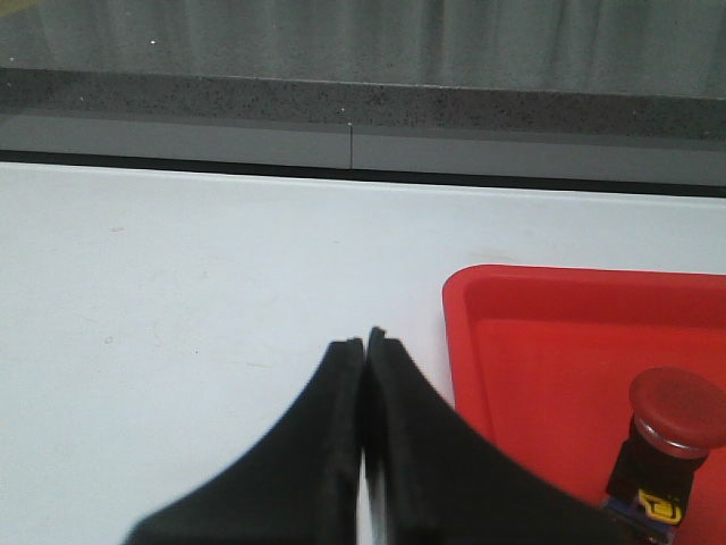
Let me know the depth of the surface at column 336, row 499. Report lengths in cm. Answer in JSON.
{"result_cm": 6.5}
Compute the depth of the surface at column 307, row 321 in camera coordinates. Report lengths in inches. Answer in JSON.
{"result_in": 14.6}
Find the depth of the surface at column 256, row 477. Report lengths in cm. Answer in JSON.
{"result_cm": 6.8}
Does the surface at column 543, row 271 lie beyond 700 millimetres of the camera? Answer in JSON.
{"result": false}
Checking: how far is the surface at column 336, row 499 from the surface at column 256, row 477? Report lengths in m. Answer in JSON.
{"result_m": 0.010}
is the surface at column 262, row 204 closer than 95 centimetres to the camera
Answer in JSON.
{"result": true}
